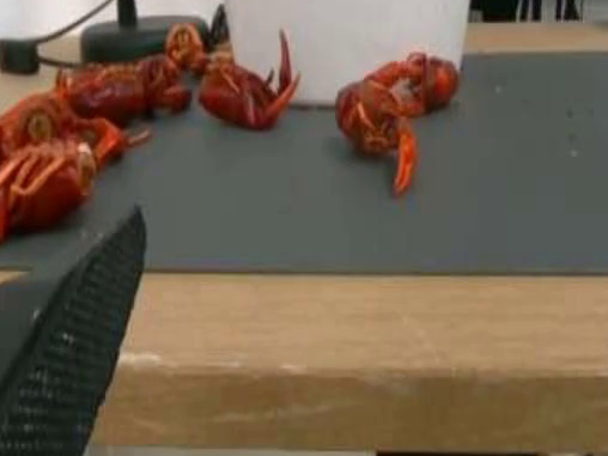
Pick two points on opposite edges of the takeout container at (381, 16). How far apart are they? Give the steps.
Physical span: about 17.9 cm
Endpoints: (229, 24), (466, 13)
Span in pixels = sqrt((466 - 229)^2 + (24 - 13)^2) = 237 px
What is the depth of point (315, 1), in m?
0.39
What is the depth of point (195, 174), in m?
0.31
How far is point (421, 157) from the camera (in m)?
0.33
